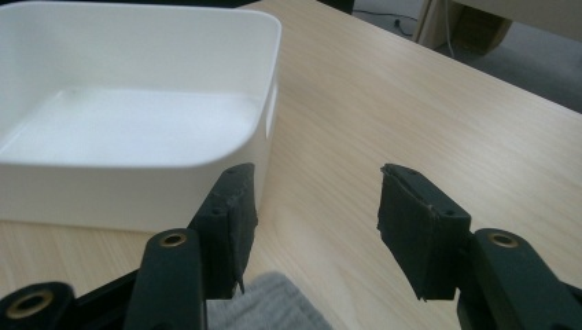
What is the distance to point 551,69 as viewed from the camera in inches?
65.05

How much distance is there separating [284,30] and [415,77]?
0.690 feet

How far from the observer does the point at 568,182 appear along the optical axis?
27.1 cm

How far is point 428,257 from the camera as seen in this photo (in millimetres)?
71

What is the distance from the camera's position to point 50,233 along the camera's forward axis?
0.755ft

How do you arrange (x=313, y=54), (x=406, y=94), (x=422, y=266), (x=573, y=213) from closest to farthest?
(x=422, y=266) < (x=573, y=213) < (x=406, y=94) < (x=313, y=54)

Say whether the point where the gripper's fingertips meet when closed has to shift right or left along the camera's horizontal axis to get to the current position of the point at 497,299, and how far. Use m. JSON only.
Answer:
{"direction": "right", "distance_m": 0.028}

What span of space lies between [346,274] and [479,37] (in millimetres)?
1970

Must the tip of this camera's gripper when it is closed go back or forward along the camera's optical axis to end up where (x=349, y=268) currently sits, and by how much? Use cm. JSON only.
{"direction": "forward", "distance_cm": 10.2}

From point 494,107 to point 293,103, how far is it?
0.766 ft

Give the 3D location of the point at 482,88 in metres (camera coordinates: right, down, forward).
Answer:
(0.239, -0.095, 0.369)

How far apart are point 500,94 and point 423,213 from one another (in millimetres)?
379

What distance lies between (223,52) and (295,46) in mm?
186

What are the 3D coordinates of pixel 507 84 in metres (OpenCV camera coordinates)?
(0.276, -0.102, 0.377)

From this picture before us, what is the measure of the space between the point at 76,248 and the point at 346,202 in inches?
8.35

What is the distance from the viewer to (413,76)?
0.38 m

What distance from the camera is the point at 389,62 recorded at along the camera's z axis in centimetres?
40.5

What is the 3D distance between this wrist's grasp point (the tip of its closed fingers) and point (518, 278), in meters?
0.07

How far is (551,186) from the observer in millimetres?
267

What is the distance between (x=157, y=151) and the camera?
241 millimetres

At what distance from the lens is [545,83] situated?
156.4 cm

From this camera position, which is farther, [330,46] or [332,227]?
[330,46]

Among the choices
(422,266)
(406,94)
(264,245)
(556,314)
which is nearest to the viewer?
(556,314)

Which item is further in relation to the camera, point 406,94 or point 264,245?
point 406,94

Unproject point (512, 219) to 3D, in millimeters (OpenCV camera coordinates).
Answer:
(181, 44, 241)

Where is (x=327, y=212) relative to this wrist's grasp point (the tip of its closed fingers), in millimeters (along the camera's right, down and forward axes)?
(21, 33, 133)

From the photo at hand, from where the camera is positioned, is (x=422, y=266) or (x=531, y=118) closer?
(x=422, y=266)
